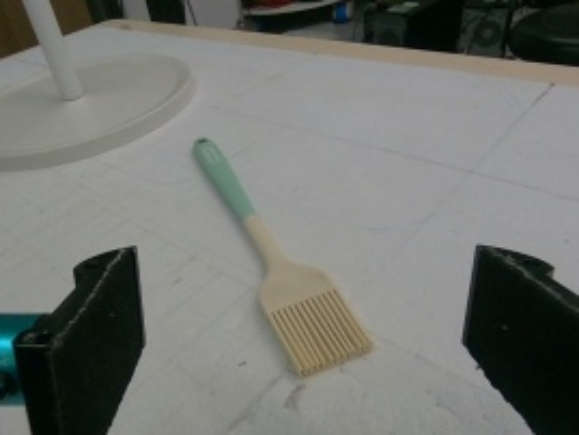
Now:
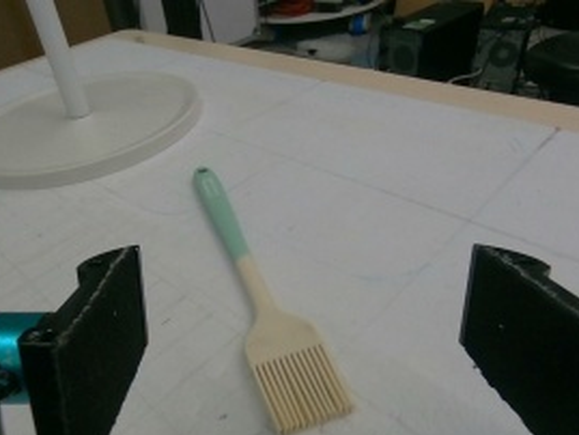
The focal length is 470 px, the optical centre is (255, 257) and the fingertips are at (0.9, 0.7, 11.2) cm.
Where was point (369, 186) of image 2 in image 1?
[369, 146]
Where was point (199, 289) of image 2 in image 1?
[207, 250]
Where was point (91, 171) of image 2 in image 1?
[89, 148]
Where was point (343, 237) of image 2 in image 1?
[348, 194]
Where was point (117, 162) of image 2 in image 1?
[115, 138]
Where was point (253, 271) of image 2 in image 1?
[261, 229]
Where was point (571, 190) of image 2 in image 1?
[570, 139]
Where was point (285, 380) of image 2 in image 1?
[302, 324]
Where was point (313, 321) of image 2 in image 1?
[325, 270]
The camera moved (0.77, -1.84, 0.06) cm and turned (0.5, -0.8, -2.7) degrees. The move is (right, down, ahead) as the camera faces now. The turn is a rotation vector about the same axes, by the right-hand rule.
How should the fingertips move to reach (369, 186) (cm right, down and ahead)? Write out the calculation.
Match in image 1: (369, 146)
Lens distortion: small
Corrected for the turn = (369, 146) rotated by (-0.5, 0.8, 2.7) degrees = (381, 156)
Parallax in y = 156 - 186 = -30 px
Pixels from centre = 156 - 257 = -101 px
Depth = (focal length * move down - pixels from centre * move ahead) / parallax = (470 * (-1.84) - (-101) * 0.06) / (-30) = (-864.8 - (-6.06)) / (-30) = -858.74 / (-30) = 28.6 cm
Right of the camera = (x - centre x) * depth / focal length = (369 - 255) * 28.6 / 470 = 6.9 cm
Down from the camera = (y - centre y) * depth / focal length = (186 - 257) * 28.6 / 470 = -4.3 cm
Offset = (right, down, depth) - fingertips = (6.9, -4.3, 28.6) - (0.9, 0.7, 11.2) = (6.0, -5.0, 17.4) cm
If I closed now, would that point be between the fingertips? no
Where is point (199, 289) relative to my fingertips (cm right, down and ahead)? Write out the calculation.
Match in image 1: (207, 250)
Lens distortion: small
Corrected for the turn = (207, 250) rotated by (-0.5, 0.8, 2.7) degrees = (214, 252)
Parallax in y = 252 - 289 = -37 px
Pixels from centre = 252 - 257 = -5 px
Depth = (focal length * move down - pixels from centre * move ahead) / parallax = (470 * (-1.84) - (-5) * 0.06) / (-37) = (-864.8 - (-0.3)) / (-37) = -864.5 / (-37) = 23.4 cm
Right of the camera = (x - centre x) * depth / focal length = (199 - 255) * 23.4 / 470 = -2.8 cm
Down from the camera = (y - centre y) * depth / focal length = (289 - 257) * 23.4 / 470 = 1.6 cm
Offset = (right, down, depth) - fingertips = (-2.8, 1.6, 23.4) - (0.9, 0.7, 11.2) = (-3.7, 0.9, 12.2) cm
If I closed now, would that point be between the fingertips? no
